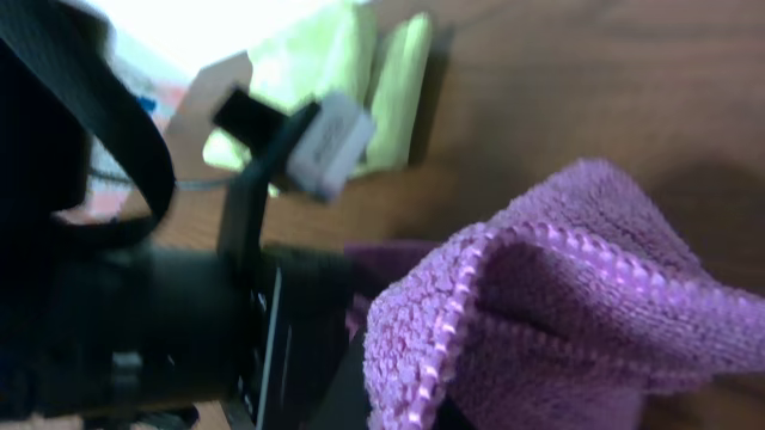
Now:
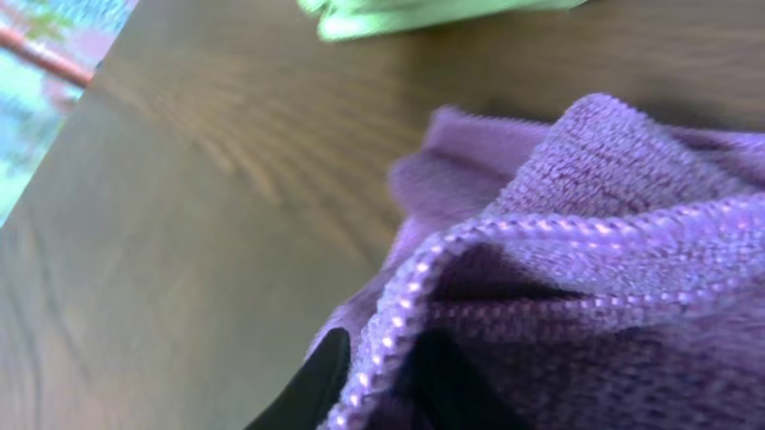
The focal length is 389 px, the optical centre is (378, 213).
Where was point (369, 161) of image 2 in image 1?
hidden
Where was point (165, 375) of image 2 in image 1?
out of view
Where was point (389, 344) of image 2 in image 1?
moved
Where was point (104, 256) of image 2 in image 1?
hidden
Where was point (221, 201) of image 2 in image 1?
hidden
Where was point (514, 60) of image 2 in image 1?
[372, 202]
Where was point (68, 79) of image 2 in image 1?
hidden
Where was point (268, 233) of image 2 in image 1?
hidden
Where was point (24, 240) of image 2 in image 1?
hidden
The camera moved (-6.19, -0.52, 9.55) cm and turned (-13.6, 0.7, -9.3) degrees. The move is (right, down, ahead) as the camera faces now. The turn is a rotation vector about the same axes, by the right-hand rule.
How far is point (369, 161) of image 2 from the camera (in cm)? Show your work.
Same point in image 1: hidden, so can't triangulate
Depth by eye ≈ 19.9 cm
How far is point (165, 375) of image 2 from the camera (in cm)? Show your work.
Same point in image 1: out of view, so can't triangulate
Depth by eye ≈ 23.1 cm
